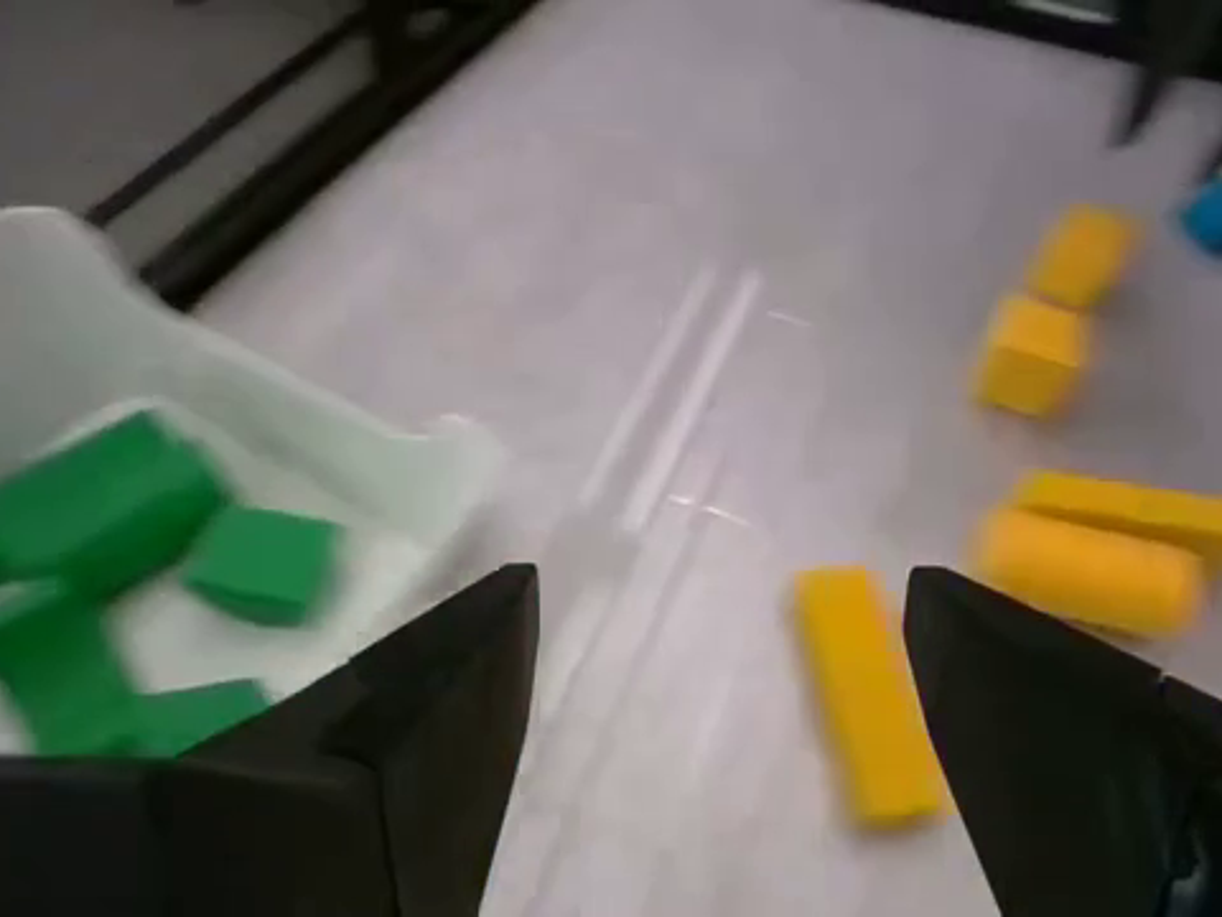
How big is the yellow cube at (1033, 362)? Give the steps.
Physical size ≈ 4.3 cm
Edges: (1016, 414), (1052, 305)
Apparent size = √((1052 - 1016)² + (414 - 305)²) = 115 px
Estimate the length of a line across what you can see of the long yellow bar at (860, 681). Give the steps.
Physical size ≈ 7.7 cm
Edges: (829, 570), (903, 830)
Apparent size = √((903 - 829)² + (830 - 570)²) = 270 px
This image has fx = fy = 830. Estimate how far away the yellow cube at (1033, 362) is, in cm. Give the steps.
Depth = focal length × physical size / apparent size = 830 × 4.3 / 115 = 31.0 cm
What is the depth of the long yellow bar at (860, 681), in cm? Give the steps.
Depth = focal length × physical size / apparent size = 830 × 7.7 / 270 = 23.7 cm
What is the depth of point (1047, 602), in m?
0.26
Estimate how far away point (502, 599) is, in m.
0.09
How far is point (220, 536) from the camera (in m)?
0.25
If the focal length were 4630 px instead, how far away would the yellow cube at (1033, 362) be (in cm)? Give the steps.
Depth = focal length × physical size / apparent size = 4630 × 4.3 / 115 = 173.1 cm
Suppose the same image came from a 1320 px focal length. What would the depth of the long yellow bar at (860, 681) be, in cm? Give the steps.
Depth = focal length × physical size / apparent size = 1320 × 7.7 / 270 = 37.6 cm
